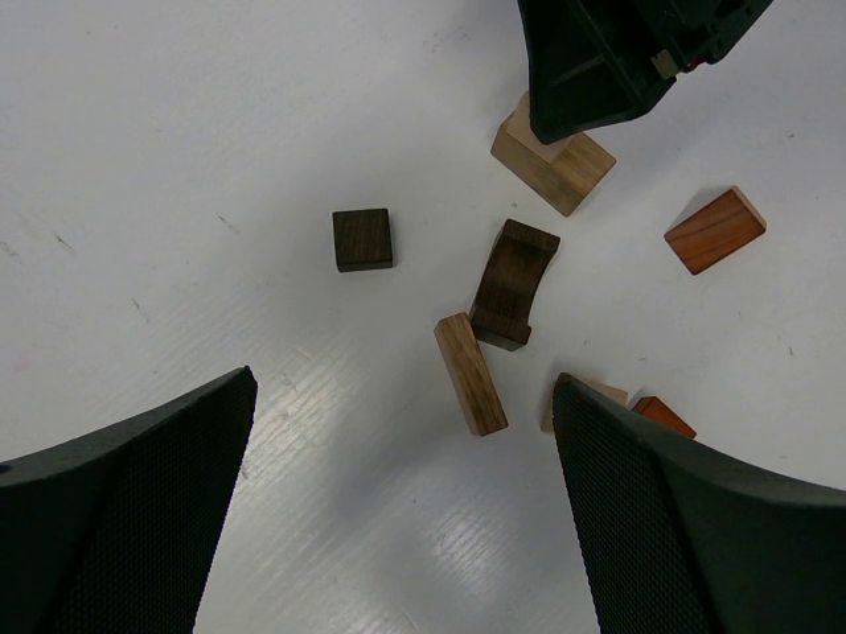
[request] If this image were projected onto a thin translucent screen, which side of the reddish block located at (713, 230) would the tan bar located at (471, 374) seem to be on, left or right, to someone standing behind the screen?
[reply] right
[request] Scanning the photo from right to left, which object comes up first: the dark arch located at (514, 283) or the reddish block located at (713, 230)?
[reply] the reddish block
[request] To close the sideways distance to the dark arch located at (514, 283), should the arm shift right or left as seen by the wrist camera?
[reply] right
